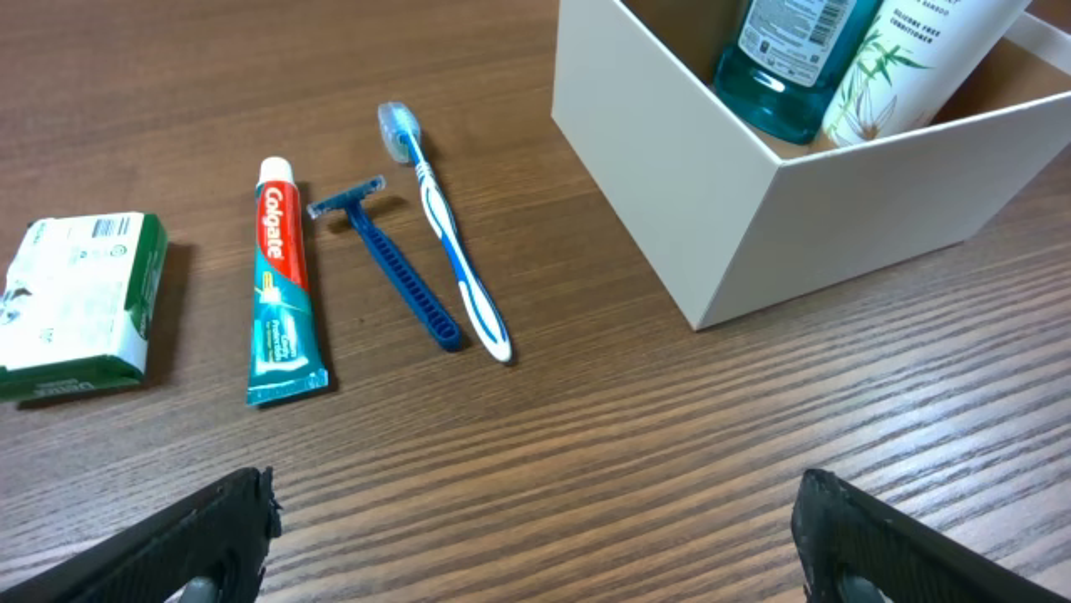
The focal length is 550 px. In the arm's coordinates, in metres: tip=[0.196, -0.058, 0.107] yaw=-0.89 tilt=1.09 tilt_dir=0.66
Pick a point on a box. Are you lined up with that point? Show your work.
Box: pixel (84, 273)
Where the gripper would land, going straight down: (522, 598)
Gap right in the picture ≈ -0.197 m
Gap up in the picture ≈ 0.121 m
Picture right, in the arm's axes = (cos(yaw), sin(yaw)) = (cos(-0.89), sin(-0.89)) = (0.629, -0.777)
Picture up, in the arm's axes = (-sin(yaw), cos(yaw)) = (0.777, 0.629)
Move = gap right · picture right + gap up · picture up = -0.197 · (0.629, -0.777) + 0.121 · (0.777, 0.629) = (-0.030, 0.229) m
New position = tip + move = (0.196, -0.058) + (-0.030, 0.229) = (0.166, 0.171) m
Length of the move = √((-0.030)² + 0.229²) = 0.231 m
Lined up (within 0.02 m)? 0.231 ≥ 0.02, so no
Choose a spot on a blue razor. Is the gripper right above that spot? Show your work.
Blue razor: pixel (422, 300)
Where the gripper would land, going straight down: (522, 598)
Gap right in the picture ≈ -0.050 m
Gap up in the picture ≈ 0.124 m
Picture right, in the arm's axes = (cos(yaw), sin(yaw)) = (cos(-0.89), sin(-0.89)) = (0.629, -0.777)
Picture up, in the arm's axes = (-sin(yaw), cos(yaw)) = (0.777, 0.629)
Move = gap right · picture right + gap up · picture up = -0.050 · (0.629, -0.777) + 0.124 · (0.777, 0.629) = (0.065, 0.117) m
New position = tip + move = (0.196, -0.058) + (0.065, 0.117) = (0.261, 0.059) m
Length of the move = √(0.065² + 0.117²) = 0.134 m
Lined up (within 0.02 m)? 0.134 ≥ 0.02, so no
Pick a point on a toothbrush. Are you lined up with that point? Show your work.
Toothbrush: pixel (399, 126)
Where the gripper would land, going straight down: (522, 598)
Gap right in the picture ≈ -0.076 m
Gap up in the picture ≈ 0.238 m
Picture right, in the arm's axes = (cos(yaw), sin(yaw)) = (cos(-0.89), sin(-0.89)) = (0.629, -0.777)
Picture up, in the arm's axes = (-sin(yaw), cos(yaw)) = (0.777, 0.629)
Move = gap right · picture right + gap up · picture up = -0.076 · (0.629, -0.777) + 0.238 · (0.777, 0.629) = (0.137, 0.209) m
New position = tip + move = (0.196, -0.058) + (0.137, 0.209) = (0.333, 0.151) m
Length of the move = √(0.137² + 0.209²) = 0.250 m
Lined up (within 0.02 m)? 0.250 ≥ 0.02, so no
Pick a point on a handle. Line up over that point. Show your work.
Handle: pixel (486, 319)
Where the gripper would land, going straight down: (522, 598)
Gap right in the picture ≈ -0.019 m
Gap up in the picture ≈ 0.113 m
Picture right, in the arm's axes = (cos(yaw), sin(yaw)) = (cos(-0.89), sin(-0.89)) = (0.629, -0.777)
Picture up, in the arm's axes = (-sin(yaw), cos(yaw)) = (0.777, 0.629)
Move = gap right · picture right + gap up · picture up = -0.019 · (0.629, -0.777) + 0.113 · (0.777, 0.629) = (0.076, 0.086) m
New position = tip + move = (0.196, -0.058) + (0.076, 0.086) = (0.272, 0.028) m
Length of the move = √(0.076² + 0.086²) = 0.115 m
Lined up already (within 0.02 m)? 0.115 ≥ 0.02, so no
